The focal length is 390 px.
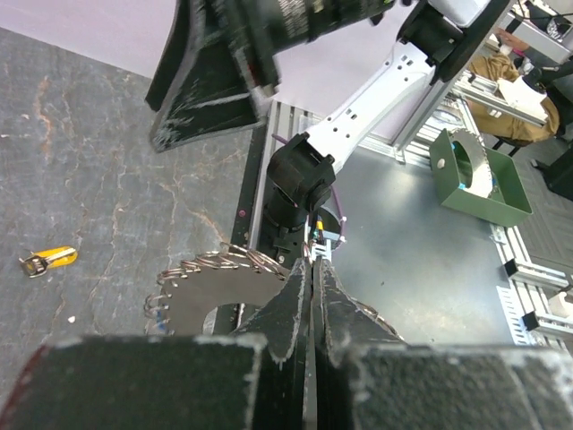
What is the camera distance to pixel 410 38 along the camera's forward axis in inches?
19.28

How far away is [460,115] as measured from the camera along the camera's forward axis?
42.56 inches

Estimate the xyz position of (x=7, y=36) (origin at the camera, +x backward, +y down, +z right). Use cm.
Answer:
(-66.9, -29.4, -45.5)

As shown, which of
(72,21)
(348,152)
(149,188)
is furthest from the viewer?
(72,21)

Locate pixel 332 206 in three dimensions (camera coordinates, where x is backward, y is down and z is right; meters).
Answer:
(-0.675, -0.015, 0.082)

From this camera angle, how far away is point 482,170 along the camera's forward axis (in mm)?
842

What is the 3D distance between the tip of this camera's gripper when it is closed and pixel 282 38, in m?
0.19

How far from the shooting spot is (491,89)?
129.2 cm

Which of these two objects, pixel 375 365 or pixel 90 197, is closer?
pixel 375 365

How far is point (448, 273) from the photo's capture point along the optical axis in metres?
0.67

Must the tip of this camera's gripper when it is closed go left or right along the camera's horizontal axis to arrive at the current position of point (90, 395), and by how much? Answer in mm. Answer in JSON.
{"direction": "left", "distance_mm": 26}

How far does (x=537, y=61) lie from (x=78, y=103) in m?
1.46

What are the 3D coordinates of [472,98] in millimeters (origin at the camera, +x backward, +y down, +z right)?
(-1198, -375, 600)

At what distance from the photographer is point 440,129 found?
3.238 ft

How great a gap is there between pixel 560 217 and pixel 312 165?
2.85m

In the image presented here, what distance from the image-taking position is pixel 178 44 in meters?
0.31

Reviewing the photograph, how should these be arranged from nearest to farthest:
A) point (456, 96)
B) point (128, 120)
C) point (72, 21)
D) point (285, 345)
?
point (285, 345)
point (128, 120)
point (72, 21)
point (456, 96)

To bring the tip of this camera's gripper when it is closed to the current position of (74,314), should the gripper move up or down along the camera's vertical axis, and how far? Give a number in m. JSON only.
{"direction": "down", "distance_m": 0.090}

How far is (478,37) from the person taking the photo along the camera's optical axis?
0.46 metres

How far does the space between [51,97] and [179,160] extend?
0.702ft

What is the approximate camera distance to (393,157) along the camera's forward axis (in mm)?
836

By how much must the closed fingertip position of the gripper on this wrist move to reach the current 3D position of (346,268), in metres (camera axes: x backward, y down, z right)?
(-0.451, 0.064, 0.084)

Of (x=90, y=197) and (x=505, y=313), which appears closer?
(x=90, y=197)

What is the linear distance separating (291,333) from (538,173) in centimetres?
349.5

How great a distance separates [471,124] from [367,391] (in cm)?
122.1

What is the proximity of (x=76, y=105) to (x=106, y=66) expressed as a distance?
0.12 metres
